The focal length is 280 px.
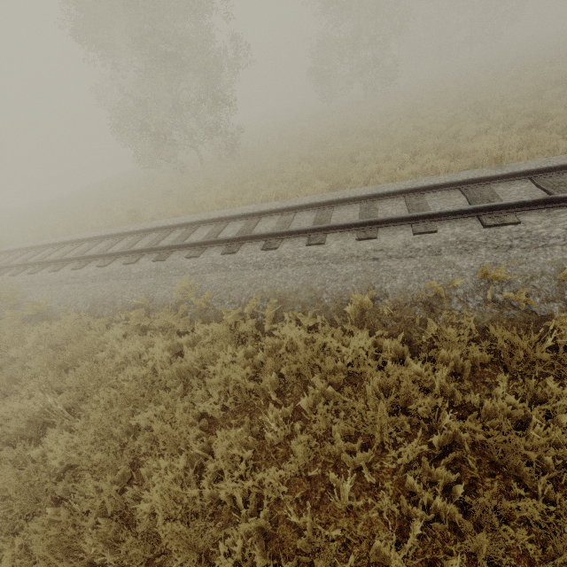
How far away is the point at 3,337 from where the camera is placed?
705 cm

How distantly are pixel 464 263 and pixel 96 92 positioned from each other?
114ft

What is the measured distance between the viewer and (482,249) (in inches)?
191

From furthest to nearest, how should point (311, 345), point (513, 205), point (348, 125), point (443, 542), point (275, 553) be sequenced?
point (348, 125) → point (513, 205) → point (311, 345) → point (275, 553) → point (443, 542)

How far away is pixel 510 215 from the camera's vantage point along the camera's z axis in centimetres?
514

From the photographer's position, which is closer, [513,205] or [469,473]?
[469,473]

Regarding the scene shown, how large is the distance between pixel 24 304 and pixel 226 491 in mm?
8670

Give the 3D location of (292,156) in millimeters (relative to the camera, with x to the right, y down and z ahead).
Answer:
(517, -7070, 15766)

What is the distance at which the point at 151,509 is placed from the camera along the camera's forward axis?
2922 mm

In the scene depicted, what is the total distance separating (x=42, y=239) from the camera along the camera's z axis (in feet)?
49.2

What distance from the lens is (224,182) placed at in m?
14.8

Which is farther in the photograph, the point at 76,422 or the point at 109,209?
the point at 109,209

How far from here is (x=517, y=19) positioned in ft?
104

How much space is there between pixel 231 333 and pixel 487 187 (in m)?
6.32

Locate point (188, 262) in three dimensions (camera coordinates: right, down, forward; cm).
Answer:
(-240, -53, 716)

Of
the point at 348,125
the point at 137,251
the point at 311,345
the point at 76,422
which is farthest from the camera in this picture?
the point at 348,125

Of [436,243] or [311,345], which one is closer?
[311,345]

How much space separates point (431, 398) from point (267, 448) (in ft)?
6.78

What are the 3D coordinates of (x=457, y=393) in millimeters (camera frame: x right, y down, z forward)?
(2044, 1295, 3328)

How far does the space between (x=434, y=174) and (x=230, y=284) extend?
735 cm

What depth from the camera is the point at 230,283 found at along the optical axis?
6.05 m

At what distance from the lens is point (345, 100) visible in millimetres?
33062

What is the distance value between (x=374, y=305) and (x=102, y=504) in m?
4.47
